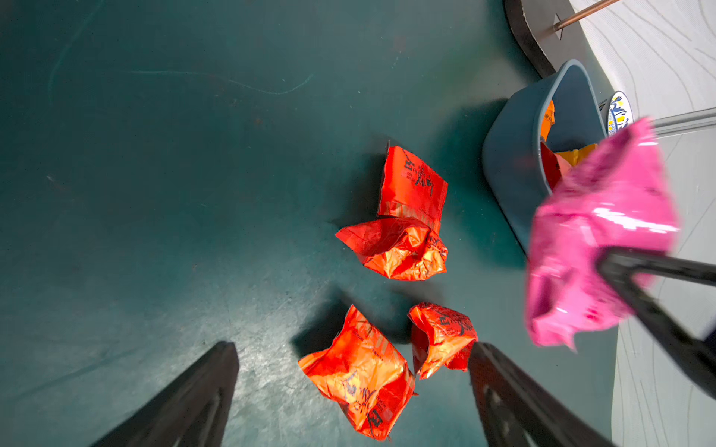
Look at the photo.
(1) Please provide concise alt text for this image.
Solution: Crumpled orange-red foil packets lie near an open bin, with a pink packet in the foreground.
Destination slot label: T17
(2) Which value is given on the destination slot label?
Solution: Slot T17
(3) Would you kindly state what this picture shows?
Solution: The picture shows several shiny orange-red packets on a dark green surface, with a blue-grey container and a blurred pink packet beside a dark, arm-like object at the right.
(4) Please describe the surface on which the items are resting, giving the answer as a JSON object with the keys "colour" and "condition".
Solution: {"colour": "dark green", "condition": "scuffed and marked"}
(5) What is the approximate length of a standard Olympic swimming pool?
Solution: A standard Olympic swimming pool is 50 metres long.
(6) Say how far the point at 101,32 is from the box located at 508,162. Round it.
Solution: Just about 31 cm.
